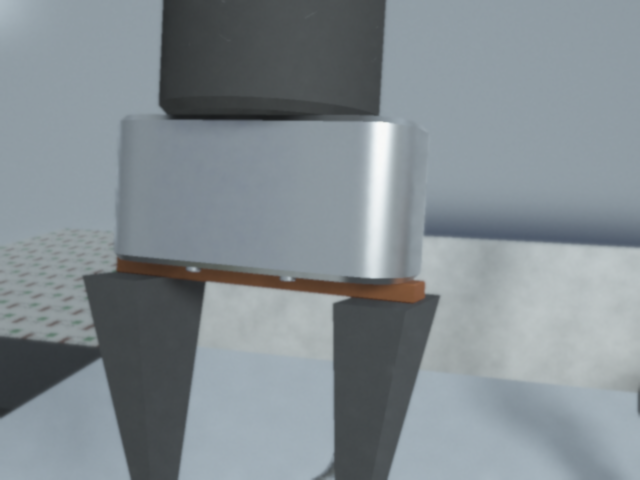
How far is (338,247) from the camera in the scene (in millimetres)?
206

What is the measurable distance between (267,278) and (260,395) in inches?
31.90

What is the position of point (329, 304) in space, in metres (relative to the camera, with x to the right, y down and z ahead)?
(0.019, 0.126, 1.377)

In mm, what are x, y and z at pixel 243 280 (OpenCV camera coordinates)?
(-25, 13, 234)

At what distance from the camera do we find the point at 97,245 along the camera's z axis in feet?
18.04

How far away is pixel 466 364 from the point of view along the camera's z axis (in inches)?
52.12

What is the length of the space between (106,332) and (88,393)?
0.84 meters

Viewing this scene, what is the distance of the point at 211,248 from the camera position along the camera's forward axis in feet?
0.73

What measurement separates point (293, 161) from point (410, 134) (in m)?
0.04

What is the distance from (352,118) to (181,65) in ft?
0.17

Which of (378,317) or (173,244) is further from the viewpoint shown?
(173,244)

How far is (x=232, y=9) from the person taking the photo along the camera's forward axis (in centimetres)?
20.0

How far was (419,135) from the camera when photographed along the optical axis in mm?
212

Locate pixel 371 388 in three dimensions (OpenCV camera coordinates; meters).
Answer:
(0.015, 0.044, 0.207)

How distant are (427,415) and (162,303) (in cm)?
76.0

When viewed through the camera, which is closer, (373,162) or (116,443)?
(373,162)

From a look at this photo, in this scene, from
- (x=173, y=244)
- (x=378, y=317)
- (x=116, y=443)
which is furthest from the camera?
(x=116, y=443)

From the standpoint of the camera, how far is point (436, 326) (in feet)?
4.35

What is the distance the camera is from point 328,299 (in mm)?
1375

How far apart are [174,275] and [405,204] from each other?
8.7cm

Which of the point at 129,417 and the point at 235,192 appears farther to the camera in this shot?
the point at 129,417

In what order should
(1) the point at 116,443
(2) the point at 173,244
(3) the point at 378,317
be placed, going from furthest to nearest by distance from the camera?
(1) the point at 116,443
(2) the point at 173,244
(3) the point at 378,317

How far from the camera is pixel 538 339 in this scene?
1.28 metres
